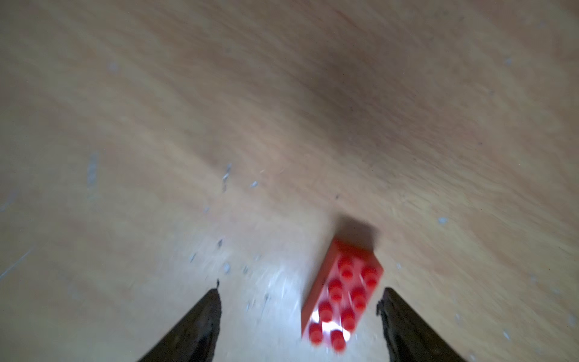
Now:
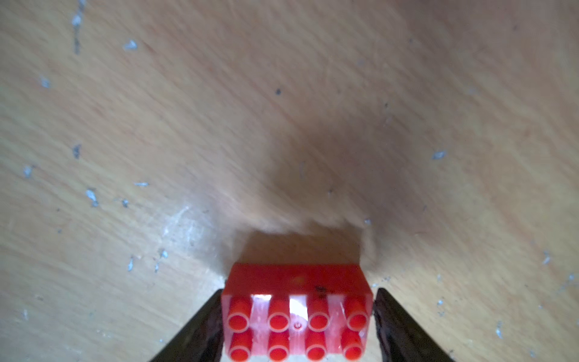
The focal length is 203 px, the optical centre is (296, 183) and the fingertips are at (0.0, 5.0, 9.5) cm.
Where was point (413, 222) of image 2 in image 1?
[430, 263]
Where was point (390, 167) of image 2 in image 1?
[410, 231]
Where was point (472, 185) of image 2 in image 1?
[467, 236]
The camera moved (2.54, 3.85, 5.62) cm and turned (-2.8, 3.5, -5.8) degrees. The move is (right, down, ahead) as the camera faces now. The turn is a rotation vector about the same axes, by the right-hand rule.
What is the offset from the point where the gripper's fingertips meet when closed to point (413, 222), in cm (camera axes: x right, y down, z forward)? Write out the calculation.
Same point in image 1: (430, 263)
Lens distortion: small, but non-square pixels can throw off triangulation
Depth by eye ~ 9.9 cm
Right of the camera = (x - centre x) * depth / focal length = (413 - 296) * 9.9 / 203 = 5.7 cm
Down from the camera = (y - centre y) * depth / focal length = (222 - 183) * 9.9 / 203 = 1.9 cm
Offset = (right, down, depth) - fingertips = (5.7, 1.9, 9.9) - (0.0, 5.0, 9.5) = (5.7, -3.1, 0.4) cm
Between the fingers? no
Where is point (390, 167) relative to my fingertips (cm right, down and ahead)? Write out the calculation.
Same point in image 1: (410, 231)
Lens distortion: small, but non-square pixels can throw off triangulation
Depth by eye ~ 9.2 cm
Right of the camera = (x - centre x) * depth / focal length = (390 - 296) * 9.2 / 203 = 4.3 cm
Down from the camera = (y - centre y) * depth / focal length = (167 - 183) * 9.2 / 203 = -0.7 cm
Offset = (right, down, depth) - fingertips = (4.3, -0.7, 9.2) - (0.0, 5.0, 9.5) = (4.3, -5.7, -0.3) cm
Between the fingers? no
